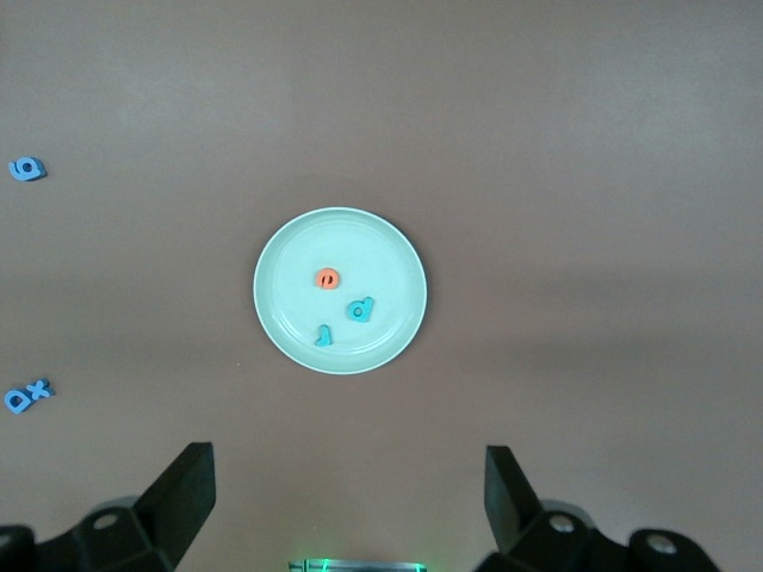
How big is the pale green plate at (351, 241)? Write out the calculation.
Actual size ~ 19.9 cm
Opposite edges: (253, 290), (426, 290)
Size in pixels = 426 - 253 = 173 px
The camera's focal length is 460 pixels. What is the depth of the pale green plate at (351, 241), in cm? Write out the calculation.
Depth = focal length * actual size / size in pixels = 460 * 19.9 / 173 = 52.9 cm
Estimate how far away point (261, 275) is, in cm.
53.1
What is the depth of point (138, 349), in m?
0.583
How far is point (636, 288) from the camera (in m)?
0.542
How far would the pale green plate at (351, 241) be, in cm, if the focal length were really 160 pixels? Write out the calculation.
Depth = focal length * actual size / size in pixels = 160 * 19.9 / 173 = 18.4 cm
